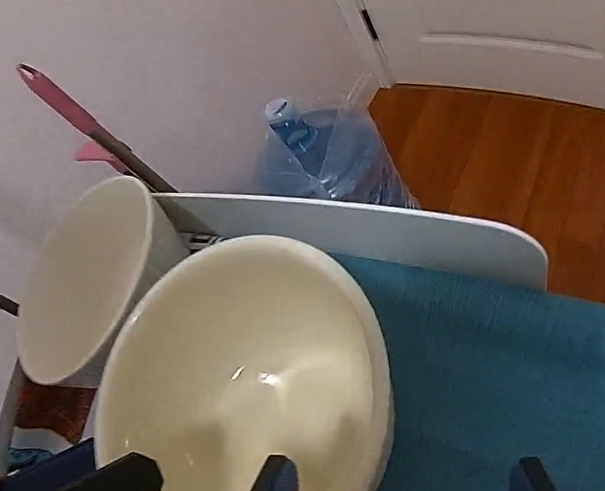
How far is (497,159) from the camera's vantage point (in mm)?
1047

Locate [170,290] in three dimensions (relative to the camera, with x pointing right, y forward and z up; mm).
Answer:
(-49, 164, -15)

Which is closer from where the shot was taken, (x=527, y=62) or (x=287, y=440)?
(x=287, y=440)

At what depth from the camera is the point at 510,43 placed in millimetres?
1004

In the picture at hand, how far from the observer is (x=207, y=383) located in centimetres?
17.4

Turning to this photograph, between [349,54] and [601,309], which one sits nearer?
[601,309]

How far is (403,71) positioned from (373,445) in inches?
52.88

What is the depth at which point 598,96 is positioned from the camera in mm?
980

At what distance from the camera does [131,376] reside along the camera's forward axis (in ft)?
0.53

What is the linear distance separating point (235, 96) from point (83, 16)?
0.40 meters

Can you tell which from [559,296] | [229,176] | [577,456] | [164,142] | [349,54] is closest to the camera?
[577,456]

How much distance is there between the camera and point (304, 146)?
2.615ft

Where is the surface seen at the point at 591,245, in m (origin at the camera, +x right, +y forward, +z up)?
(0.599, 0.840, 0.024)

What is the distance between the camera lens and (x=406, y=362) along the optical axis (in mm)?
163

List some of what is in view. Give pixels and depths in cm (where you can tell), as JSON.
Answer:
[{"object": "larger white bowl", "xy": [91, 281]}, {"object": "bagged water jug", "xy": [324, 146]}, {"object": "cream bowl", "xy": [241, 364], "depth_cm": 17.6}]

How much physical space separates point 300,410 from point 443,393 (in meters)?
0.05

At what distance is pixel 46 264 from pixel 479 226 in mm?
232

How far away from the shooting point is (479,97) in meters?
1.18
